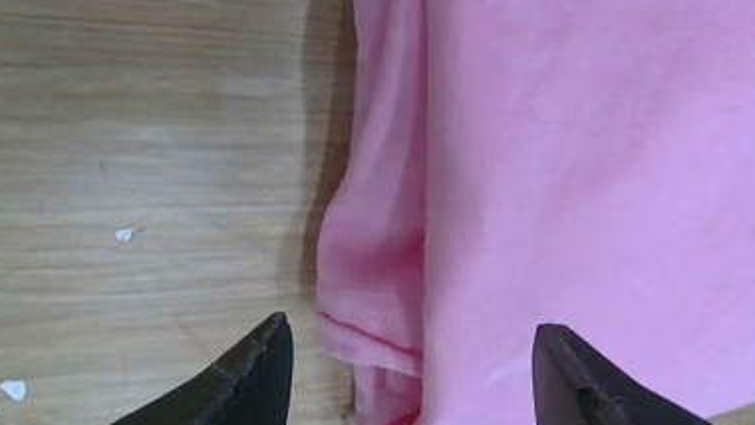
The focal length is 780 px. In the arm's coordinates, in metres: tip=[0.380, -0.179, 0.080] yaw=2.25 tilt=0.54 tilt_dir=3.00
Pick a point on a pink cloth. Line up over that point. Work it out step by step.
Pink cloth: at (714, 22)
Spot straight below the gripper: (326, 203)
Error right in the image ≈ 0.091 m
Error up in the image ≈ 0.042 m
Image right, in the arm's axes = (cos(yaw), sin(yaw)) = (cos(2.25), sin(2.25)) = (-0.628, 0.778)
Image up, in the arm's axes = (-sin(yaw), cos(yaw)) = (-0.778, -0.628)
Move = error right × image right + error up × image up = 0.091 × (-0.628, 0.778) + 0.042 × (-0.778, -0.628) = (-0.090, 0.044) m
Goal = tip + move = (0.380, -0.179) + (-0.090, 0.044) = (0.290, -0.135) m
Length of the move = √((-0.090)² + 0.044²) = 0.100 m
Lined up already (within 0.02 m)? 0.100 ≥ 0.02, so no
